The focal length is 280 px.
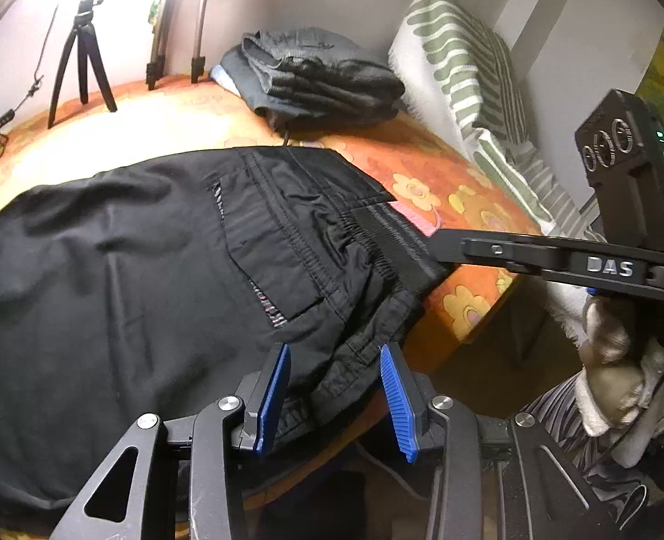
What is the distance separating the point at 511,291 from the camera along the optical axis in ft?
0.96

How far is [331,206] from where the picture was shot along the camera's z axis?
0.17 m

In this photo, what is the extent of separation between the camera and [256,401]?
0.256ft

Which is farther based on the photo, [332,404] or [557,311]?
[557,311]

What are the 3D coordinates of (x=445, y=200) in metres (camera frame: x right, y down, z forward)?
(0.148, -0.092, 0.342)

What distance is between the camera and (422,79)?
55.6cm

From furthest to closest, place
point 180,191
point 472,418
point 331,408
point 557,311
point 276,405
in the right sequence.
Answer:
point 557,311
point 180,191
point 331,408
point 276,405
point 472,418

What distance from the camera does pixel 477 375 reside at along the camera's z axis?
24.26 inches

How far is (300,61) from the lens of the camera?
0.925 feet

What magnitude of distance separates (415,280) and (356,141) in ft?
0.95

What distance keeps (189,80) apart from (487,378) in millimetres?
949

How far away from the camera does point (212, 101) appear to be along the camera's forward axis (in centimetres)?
34.0

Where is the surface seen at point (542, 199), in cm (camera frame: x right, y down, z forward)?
(69.3, -23.7, 71.7)

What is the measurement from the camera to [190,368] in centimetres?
12.0

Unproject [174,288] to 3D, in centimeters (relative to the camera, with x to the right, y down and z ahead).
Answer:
(-9.1, 1.0, 14.4)

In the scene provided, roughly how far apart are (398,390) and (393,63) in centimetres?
77.6

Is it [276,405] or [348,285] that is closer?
[276,405]

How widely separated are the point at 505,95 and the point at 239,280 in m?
1.02

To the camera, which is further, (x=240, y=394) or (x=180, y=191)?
(x=180, y=191)

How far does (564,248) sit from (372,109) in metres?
0.36

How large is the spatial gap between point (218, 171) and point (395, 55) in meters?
0.66

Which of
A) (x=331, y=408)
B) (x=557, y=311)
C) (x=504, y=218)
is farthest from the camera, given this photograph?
(x=557, y=311)

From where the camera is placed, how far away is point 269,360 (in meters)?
0.10
